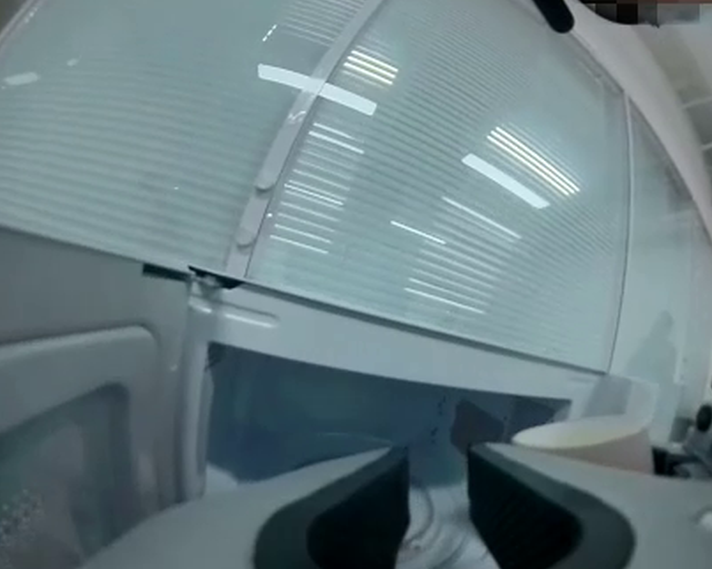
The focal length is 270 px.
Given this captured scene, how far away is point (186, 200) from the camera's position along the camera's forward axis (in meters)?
0.377

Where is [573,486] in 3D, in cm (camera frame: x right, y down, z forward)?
(5.6, 5.5, 4.4)

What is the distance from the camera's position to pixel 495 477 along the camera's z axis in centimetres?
6.9

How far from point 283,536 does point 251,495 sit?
0.024 metres

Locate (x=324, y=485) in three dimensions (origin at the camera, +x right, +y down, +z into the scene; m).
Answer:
(-0.013, 0.060, 0.069)

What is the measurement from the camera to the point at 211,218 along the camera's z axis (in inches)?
14.93

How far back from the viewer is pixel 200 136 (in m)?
0.384

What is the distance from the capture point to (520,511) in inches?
2.09

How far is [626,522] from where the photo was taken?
2.3 centimetres

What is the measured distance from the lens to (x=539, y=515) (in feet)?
0.147

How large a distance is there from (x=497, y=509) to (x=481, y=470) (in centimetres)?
1.6

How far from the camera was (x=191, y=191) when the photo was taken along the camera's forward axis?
14.90 inches

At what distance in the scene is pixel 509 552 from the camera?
0.174 ft

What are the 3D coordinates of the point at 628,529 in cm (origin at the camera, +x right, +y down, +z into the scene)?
(5.1, 4.9, 2.1)
